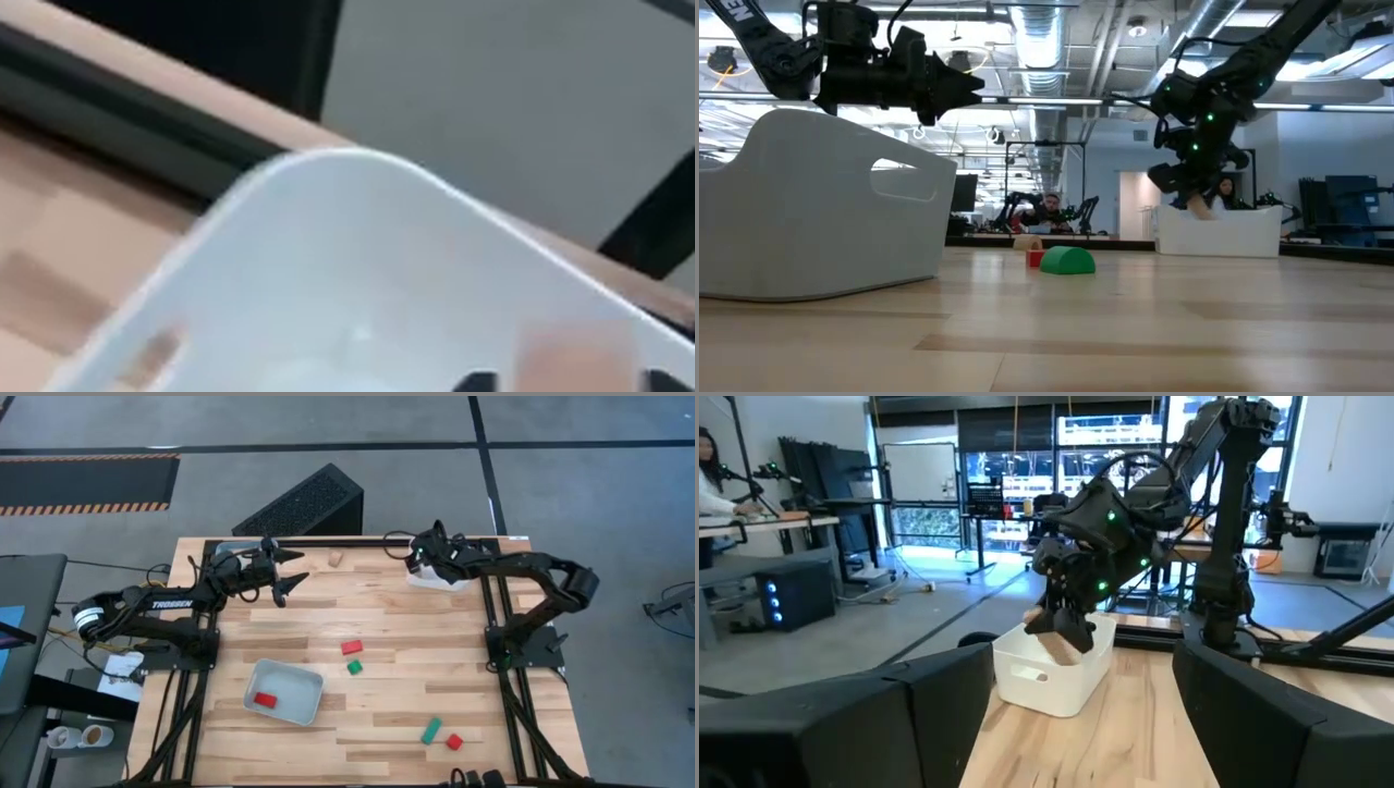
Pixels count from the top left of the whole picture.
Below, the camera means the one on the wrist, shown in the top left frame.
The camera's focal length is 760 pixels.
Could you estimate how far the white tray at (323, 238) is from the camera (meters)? 0.150 m
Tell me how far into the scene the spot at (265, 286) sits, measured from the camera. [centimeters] 16.1 cm
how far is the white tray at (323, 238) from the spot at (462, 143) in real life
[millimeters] 1186 mm
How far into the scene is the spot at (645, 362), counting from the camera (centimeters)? 13.4 cm
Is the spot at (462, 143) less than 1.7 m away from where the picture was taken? yes
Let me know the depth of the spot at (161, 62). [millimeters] 239 mm
